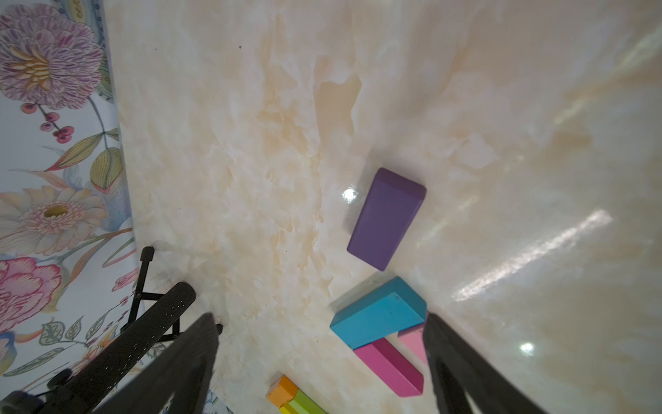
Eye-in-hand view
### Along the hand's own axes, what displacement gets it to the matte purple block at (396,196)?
1.6 in right, 1.2 in up, 2.2 in forward

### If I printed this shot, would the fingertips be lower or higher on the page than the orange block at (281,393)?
higher

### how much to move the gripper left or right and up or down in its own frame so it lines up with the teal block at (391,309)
1.9 in right, 2.2 in down

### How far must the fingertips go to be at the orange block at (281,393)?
13.4 in

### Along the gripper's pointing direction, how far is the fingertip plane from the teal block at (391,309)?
2.2 in

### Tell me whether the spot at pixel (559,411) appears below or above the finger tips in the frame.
below

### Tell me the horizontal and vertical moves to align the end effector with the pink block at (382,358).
2.0 in right, 4.6 in down

